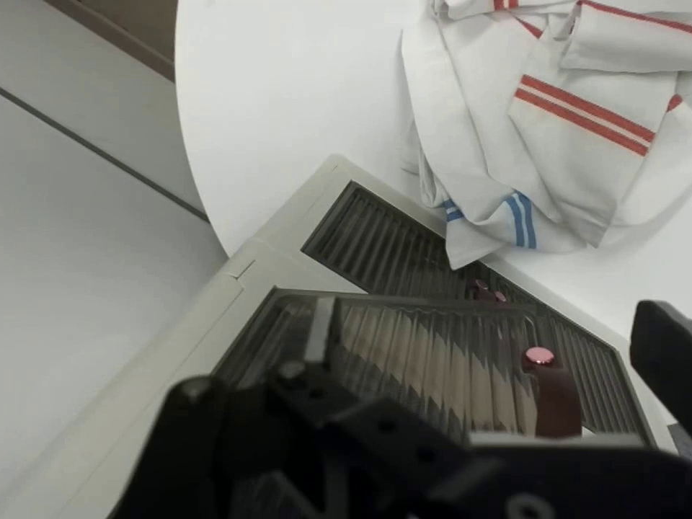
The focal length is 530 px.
**Question:** The ribbed door at (428, 354) to the spot at (181, 226), how far? Measure in cm. Roughly is fine. Return JSON.
**Answer:** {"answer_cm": 66}

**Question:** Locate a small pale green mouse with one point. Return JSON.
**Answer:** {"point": null}

